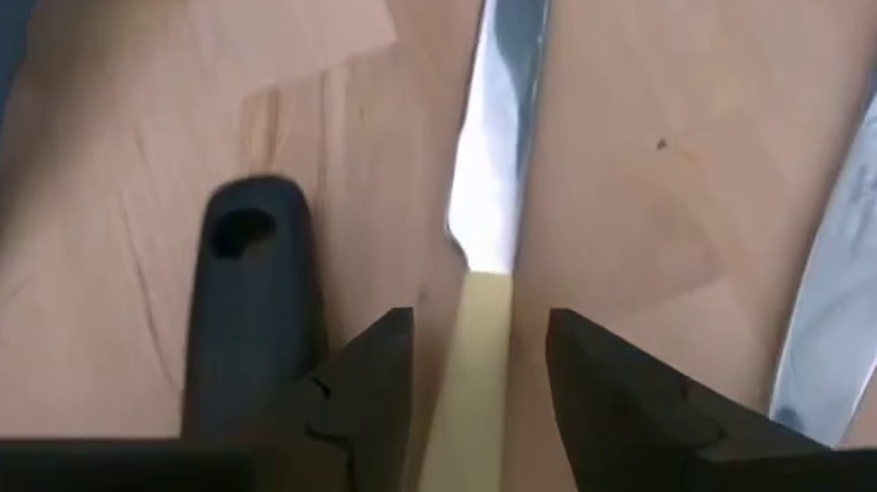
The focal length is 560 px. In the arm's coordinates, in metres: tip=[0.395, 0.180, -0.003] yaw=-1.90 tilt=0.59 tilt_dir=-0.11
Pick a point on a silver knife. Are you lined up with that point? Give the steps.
Silver knife: pixel (876, 224)
Going straight down, the gripper lands at: (491, 331)
Gap right in the image ≈ 0.080 m
Gap up in the image ≈ 0.021 m
Image right, in the arm's axes = (cos(yaw), sin(yaw)) = (cos(-1.90), sin(-1.90)) = (-0.323, -0.946)
Image up, in the arm's axes = (-sin(yaw), cos(yaw)) = (0.946, -0.323)
Move = gap right × image right + gap up × image up = 0.080 × (-0.323, -0.946) + 0.021 × (0.946, -0.323) = (-0.006, -0.082) m
Goal = tip + move = (0.395, 0.180) + (-0.006, -0.082) = (0.389, 0.098) m
Length of the move = √((-0.006)² + (-0.082)²) = 0.082 m
Lined up (within 0.02 m)? 0.082 ≥ 0.02, so no
